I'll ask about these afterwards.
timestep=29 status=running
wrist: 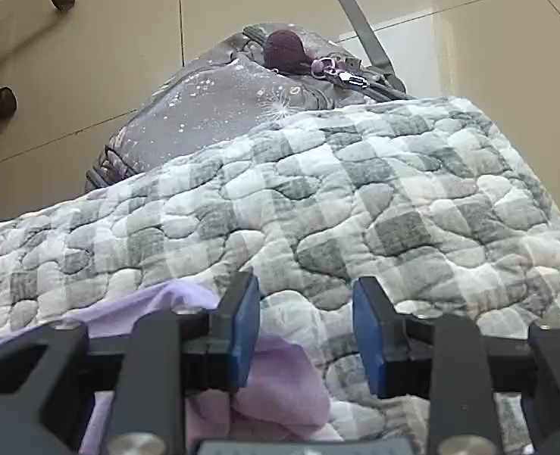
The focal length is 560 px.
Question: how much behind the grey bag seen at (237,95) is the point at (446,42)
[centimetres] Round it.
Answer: 21

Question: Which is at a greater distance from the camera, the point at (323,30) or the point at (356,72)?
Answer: point at (323,30)

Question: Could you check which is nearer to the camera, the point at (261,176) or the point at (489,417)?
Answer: point at (489,417)

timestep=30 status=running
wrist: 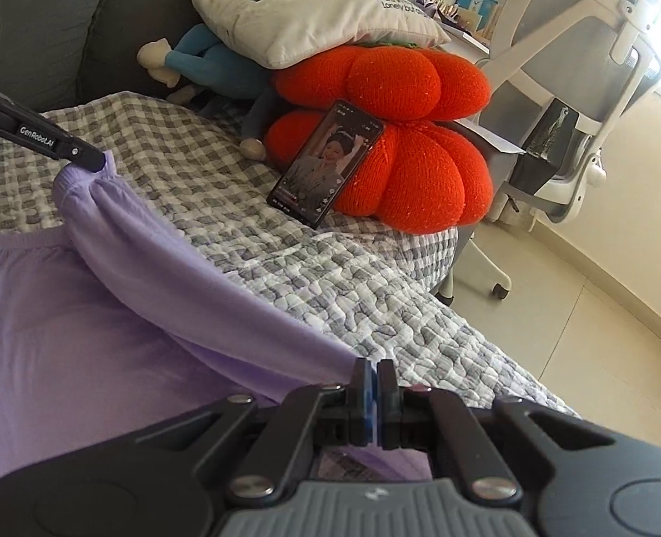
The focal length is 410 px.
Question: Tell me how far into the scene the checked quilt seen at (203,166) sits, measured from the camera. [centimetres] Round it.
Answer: 54

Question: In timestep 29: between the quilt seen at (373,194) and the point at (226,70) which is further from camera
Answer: point at (226,70)

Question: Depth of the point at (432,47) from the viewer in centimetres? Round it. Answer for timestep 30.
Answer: 66

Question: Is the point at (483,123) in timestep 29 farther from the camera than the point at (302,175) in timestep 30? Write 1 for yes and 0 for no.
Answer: 0

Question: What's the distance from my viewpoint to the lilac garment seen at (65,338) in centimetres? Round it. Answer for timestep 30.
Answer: 24

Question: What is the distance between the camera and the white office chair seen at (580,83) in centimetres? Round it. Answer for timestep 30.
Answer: 81

